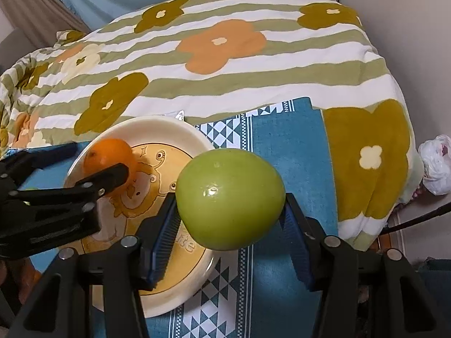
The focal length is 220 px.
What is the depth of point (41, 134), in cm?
66.1
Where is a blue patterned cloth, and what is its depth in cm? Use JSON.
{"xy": [251, 313], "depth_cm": 13.7}
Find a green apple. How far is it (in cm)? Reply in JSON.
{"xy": [229, 191], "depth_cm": 8.7}
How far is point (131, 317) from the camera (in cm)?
3.8
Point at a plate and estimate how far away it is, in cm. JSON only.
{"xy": [165, 144], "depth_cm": 23.4}
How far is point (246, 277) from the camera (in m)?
0.156
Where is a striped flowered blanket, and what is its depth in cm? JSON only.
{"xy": [225, 52], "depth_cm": 62.4}
